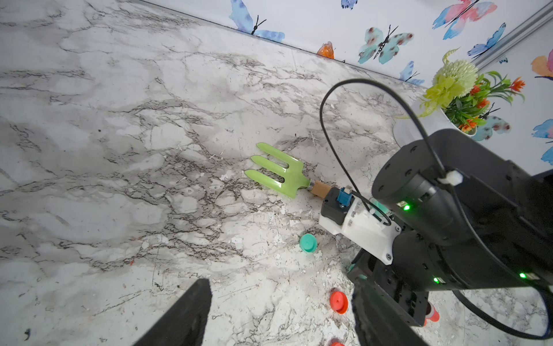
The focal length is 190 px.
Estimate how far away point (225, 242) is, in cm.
25.8
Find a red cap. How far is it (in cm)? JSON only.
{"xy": [338, 299], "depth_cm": 28.4}
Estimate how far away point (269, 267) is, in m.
0.267
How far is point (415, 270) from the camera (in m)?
0.174
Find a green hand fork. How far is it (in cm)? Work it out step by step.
Position in the image: (296, 182)
Endpoints: (251, 157), (309, 186)
Apparent span = √((309 − 251)² + (186 − 157)²) = 65 px
Physical span ≈ 10.6 cm
Distance from the camera = focal length × physical span / apparent span = 190 × 10.6 / 65 = 31.0 cm
